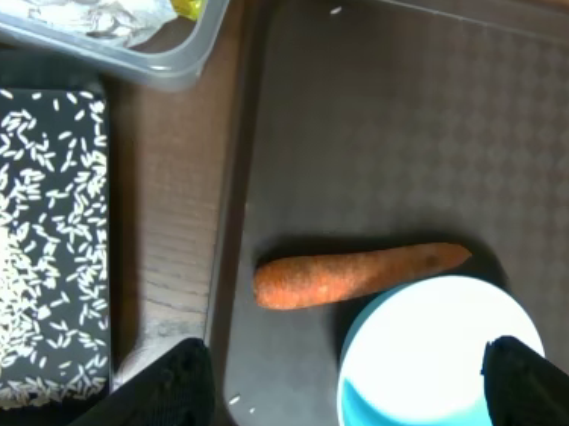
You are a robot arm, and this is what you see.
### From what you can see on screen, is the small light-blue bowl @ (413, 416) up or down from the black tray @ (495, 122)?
Down

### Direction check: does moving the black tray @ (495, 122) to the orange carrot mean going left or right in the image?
Left

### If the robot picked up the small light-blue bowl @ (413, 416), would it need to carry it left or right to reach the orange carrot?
Left

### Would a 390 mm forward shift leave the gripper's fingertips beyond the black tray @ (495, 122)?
Yes

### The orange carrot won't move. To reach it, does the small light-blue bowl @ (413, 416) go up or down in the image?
Up

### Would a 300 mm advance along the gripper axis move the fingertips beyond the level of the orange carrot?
Yes

